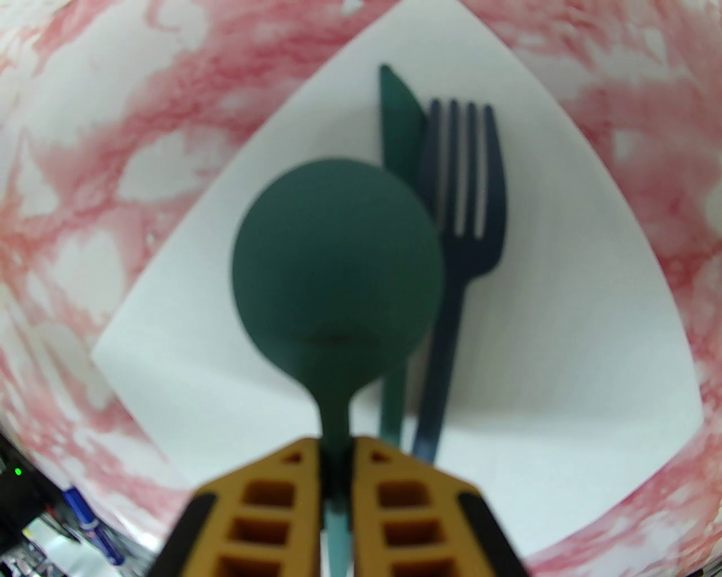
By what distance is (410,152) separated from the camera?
94mm

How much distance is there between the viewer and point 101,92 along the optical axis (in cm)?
11.7

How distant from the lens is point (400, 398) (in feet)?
0.352

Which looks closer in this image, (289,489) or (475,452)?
(289,489)

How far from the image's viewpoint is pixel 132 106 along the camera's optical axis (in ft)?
0.377

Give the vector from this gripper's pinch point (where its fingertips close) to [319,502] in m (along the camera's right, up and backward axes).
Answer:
(-0.006, 0.005, 0.029)

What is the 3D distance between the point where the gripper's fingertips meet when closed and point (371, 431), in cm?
2.7

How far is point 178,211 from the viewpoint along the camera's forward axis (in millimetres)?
118

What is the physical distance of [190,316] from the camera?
4.88 inches

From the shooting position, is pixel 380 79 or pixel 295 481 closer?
pixel 295 481

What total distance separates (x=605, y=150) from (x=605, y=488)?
0.130 metres

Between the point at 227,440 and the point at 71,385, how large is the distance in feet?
0.352

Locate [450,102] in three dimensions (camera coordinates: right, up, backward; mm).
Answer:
(30, 45, -89)

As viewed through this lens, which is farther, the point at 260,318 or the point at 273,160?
the point at 273,160

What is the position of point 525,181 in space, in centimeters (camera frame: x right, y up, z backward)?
(5.1, 2.4, -9.1)

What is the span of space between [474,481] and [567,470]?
37 mm

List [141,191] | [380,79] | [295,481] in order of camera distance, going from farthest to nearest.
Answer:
[141,191] > [380,79] > [295,481]

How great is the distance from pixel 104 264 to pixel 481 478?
168 mm

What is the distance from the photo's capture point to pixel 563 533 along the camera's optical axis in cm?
10.9

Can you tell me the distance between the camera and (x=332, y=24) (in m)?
0.094

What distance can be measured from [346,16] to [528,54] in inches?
2.15

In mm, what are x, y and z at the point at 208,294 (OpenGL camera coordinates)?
(-43, -7, -120)

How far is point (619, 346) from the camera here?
0.092 meters

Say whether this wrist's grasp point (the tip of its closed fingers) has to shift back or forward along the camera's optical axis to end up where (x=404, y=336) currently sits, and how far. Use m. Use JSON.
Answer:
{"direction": "back", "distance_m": 0.018}

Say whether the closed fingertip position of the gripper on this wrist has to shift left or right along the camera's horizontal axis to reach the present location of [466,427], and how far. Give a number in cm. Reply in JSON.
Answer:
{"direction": "right", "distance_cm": 3.9}

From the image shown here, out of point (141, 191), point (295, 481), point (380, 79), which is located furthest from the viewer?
point (141, 191)

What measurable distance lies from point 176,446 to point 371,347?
12.3 centimetres
